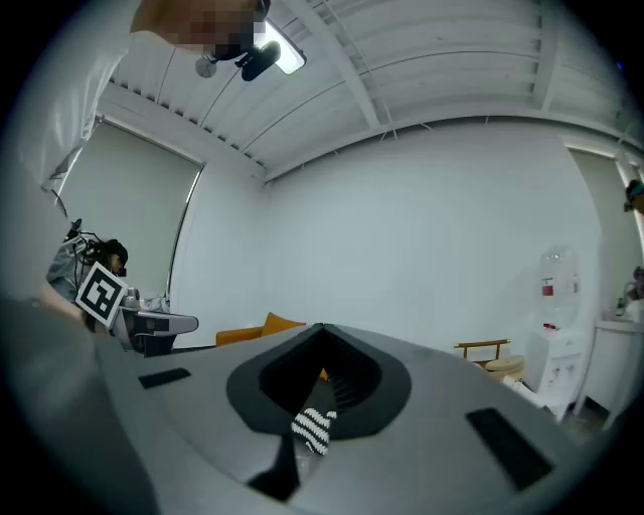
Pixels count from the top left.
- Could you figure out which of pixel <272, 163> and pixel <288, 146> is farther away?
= pixel <272, 163>
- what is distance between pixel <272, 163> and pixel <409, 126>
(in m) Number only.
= 2.20
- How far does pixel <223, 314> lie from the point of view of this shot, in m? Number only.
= 1.84
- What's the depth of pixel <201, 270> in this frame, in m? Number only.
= 1.69
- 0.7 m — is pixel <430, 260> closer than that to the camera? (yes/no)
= no
